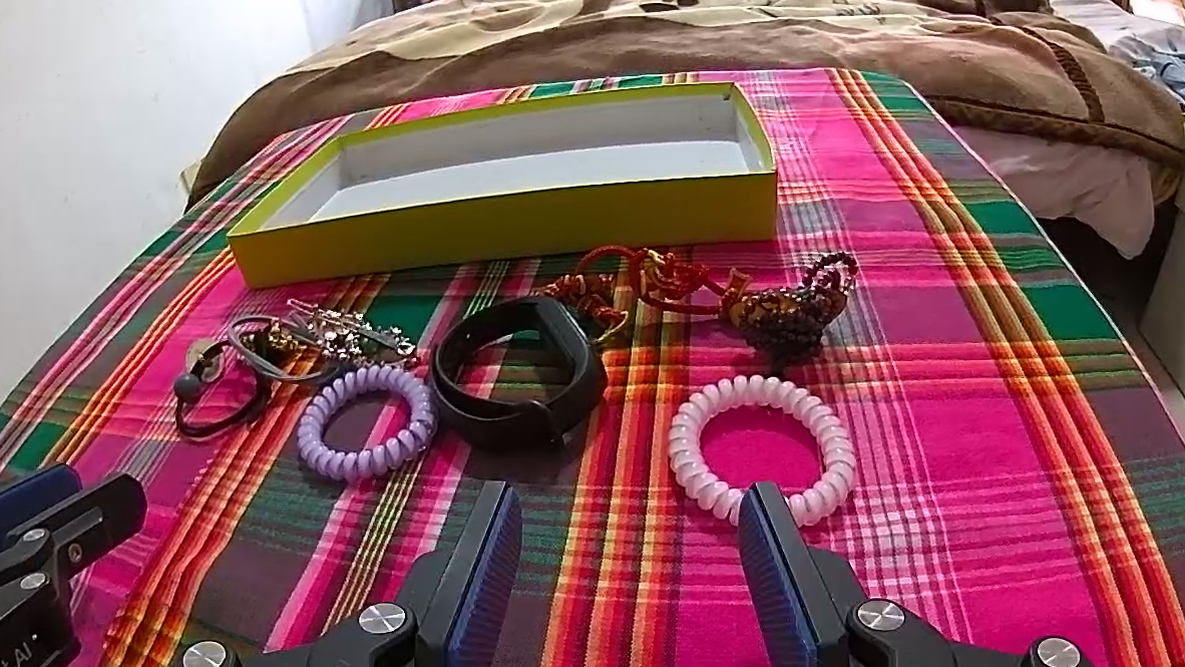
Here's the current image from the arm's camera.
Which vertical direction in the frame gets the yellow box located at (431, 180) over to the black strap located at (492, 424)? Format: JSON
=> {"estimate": "down"}
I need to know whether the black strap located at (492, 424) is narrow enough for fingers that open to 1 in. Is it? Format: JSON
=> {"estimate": false}
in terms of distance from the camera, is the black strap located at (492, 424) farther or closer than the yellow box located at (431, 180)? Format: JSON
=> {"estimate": "closer"}
